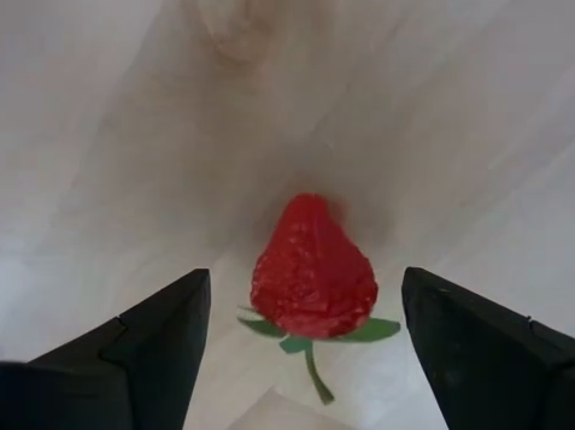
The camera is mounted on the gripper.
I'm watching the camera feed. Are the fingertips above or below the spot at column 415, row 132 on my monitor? below
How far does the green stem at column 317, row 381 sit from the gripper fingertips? 6.0 centimeters
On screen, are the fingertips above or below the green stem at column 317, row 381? above
